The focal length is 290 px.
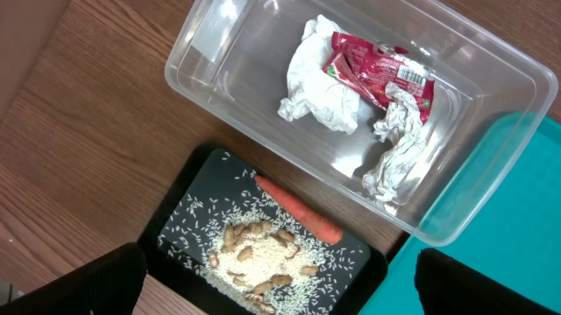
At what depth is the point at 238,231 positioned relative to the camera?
1.226ft

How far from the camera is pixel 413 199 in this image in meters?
0.362

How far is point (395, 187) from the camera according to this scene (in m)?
0.324

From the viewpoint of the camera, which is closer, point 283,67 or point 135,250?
point 135,250

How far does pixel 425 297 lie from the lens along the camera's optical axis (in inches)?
3.54

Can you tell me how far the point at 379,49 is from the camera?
31.6 cm

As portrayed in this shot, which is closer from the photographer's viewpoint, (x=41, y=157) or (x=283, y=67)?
(x=283, y=67)

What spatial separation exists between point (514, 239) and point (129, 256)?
0.441 metres

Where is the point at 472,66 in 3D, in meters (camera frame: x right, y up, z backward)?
(0.202, 0.098, -0.297)

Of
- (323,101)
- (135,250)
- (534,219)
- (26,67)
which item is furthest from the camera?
(26,67)

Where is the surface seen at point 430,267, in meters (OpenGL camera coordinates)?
(0.046, -0.034, -0.087)

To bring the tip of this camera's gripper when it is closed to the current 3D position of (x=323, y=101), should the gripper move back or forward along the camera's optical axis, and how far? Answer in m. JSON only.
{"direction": "forward", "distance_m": 0.229}

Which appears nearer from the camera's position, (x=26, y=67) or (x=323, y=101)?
(x=323, y=101)

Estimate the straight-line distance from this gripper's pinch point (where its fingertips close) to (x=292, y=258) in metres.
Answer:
0.294

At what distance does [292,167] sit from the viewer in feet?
1.213

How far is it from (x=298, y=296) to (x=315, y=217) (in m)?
0.119

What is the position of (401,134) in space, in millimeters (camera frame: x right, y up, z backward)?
(130, 27, -309)

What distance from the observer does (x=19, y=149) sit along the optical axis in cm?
39.2

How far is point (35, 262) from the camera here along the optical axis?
1.311 feet

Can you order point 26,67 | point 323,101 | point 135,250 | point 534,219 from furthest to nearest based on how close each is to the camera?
point 26,67 → point 534,219 → point 323,101 → point 135,250

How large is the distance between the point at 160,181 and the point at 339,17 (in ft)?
1.021

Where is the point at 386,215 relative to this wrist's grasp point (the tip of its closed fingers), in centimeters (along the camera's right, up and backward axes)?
(10.8, -2.5, -19.5)

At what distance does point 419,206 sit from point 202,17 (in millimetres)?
330

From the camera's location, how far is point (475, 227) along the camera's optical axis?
35.8 centimetres

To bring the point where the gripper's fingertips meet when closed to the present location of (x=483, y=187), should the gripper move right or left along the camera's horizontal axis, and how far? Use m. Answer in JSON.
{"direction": "right", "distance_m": 0.186}

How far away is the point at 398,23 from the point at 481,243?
0.291 metres

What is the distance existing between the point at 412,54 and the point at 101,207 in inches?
17.78
